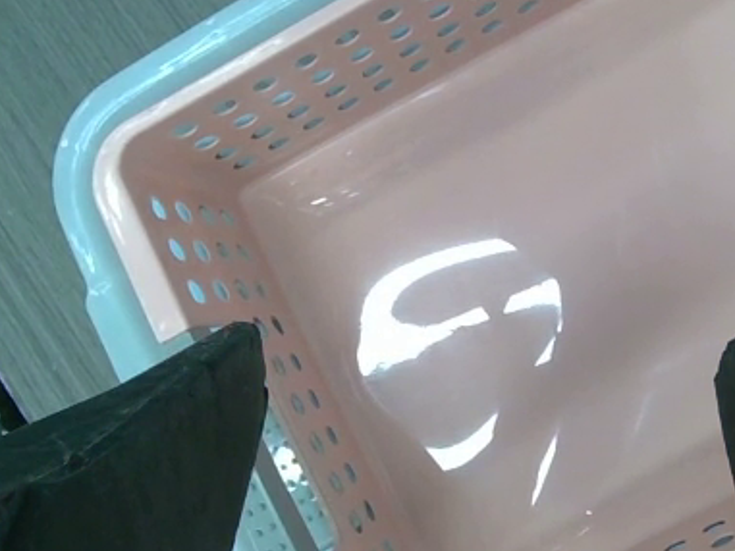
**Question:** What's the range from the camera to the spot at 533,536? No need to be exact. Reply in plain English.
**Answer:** The z-distance from the camera to the spot at 533,536 is 32 centimeters.

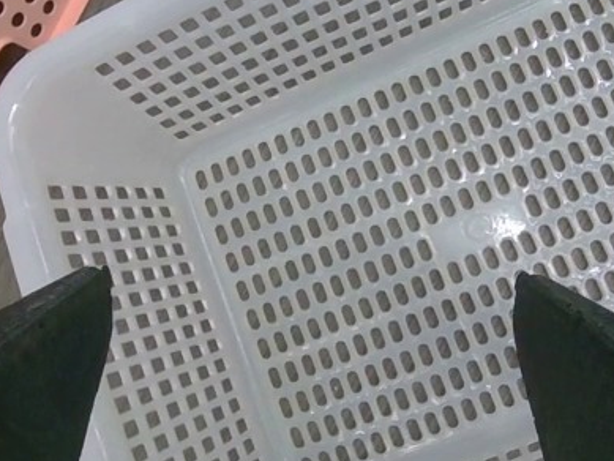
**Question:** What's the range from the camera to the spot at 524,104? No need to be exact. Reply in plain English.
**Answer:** The z-distance from the camera to the spot at 524,104 is 33 centimeters.

